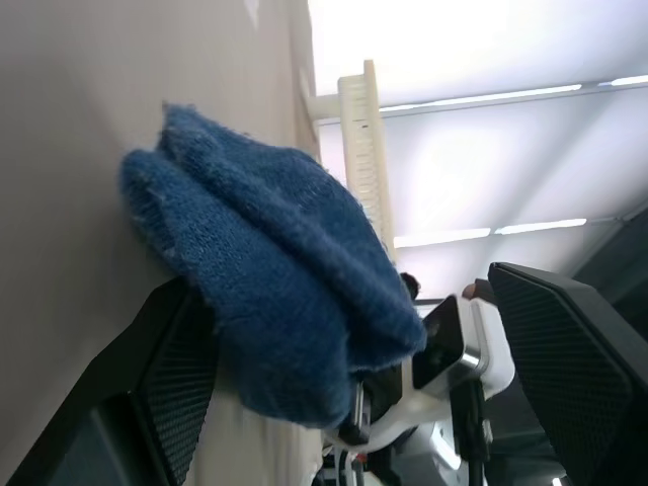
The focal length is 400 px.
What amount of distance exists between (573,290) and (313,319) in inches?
1.96

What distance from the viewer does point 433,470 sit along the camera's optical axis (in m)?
0.25

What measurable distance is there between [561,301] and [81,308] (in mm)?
92

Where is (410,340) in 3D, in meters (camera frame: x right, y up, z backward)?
(0.020, -0.022, -0.092)

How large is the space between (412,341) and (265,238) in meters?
0.04

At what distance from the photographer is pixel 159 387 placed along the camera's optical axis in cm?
6.4

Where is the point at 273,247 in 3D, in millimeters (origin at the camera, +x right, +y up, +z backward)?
(-10, 0, -82)

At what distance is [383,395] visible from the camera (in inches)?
8.43

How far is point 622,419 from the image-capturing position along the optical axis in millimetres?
59

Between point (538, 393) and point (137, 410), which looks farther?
point (538, 393)

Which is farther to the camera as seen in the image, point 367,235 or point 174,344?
point 367,235

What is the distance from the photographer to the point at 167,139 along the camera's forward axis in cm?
8.9

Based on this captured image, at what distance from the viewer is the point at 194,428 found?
7.5cm

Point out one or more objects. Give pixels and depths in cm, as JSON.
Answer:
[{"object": "sock", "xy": [272, 295], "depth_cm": 7.9}]

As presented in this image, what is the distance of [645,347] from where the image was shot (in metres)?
0.06

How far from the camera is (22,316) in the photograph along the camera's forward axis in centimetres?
6.8
